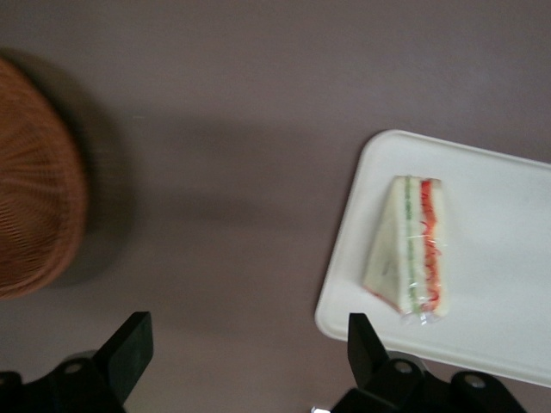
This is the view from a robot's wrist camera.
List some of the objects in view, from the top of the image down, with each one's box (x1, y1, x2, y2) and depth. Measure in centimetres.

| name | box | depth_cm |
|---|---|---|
| brown wicker basket | [0, 59, 87, 299] | 39.4 |
| white tray | [315, 131, 551, 386] | 38.2 |
| wrapped sandwich | [363, 176, 449, 321] | 30.8 |

